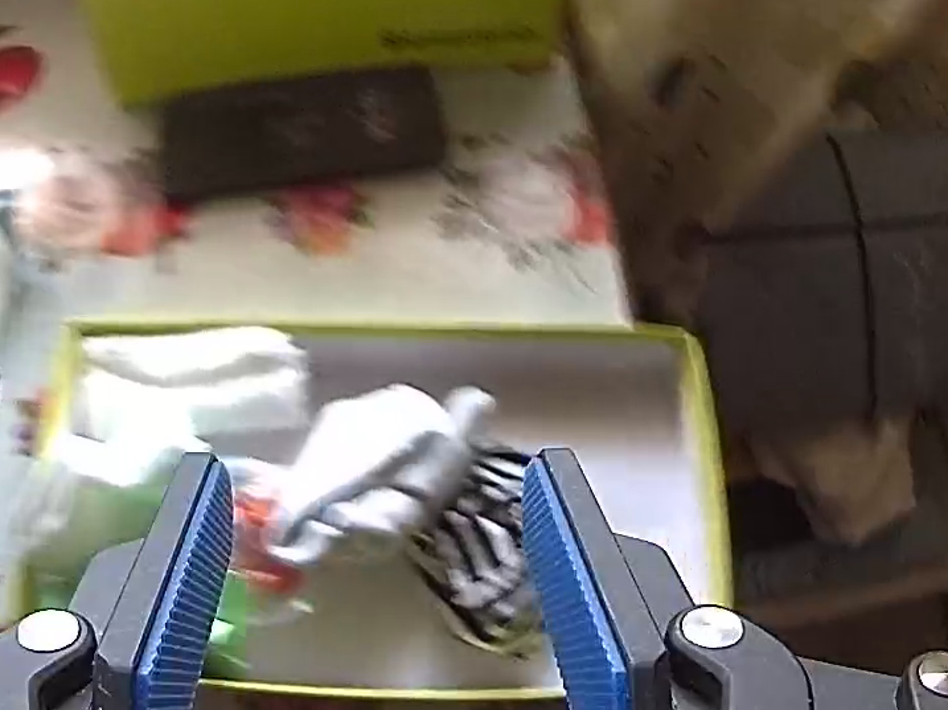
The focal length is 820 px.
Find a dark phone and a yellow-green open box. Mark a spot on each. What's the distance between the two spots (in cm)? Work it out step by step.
Dark phone: at (302, 132), depth ≈ 45.2 cm
Yellow-green open box: at (708, 423), depth ≈ 32.1 cm
Difference in the image plane ≈ 23.0 cm
Depth difference = 45.2 - 32.1 = 13.1 cm
Total distance = sqrt(difference in the image plane^2 + depth difference^2) = sqrt(23.0^2 + 13.1^2) = 26.5 cm
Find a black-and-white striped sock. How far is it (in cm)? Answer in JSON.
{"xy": [487, 562], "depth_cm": 29.9}
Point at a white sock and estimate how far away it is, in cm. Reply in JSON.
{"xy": [374, 443], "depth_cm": 30.0}
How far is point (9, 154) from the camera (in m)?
0.465
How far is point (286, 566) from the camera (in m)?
0.304
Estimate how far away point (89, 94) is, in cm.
49.0
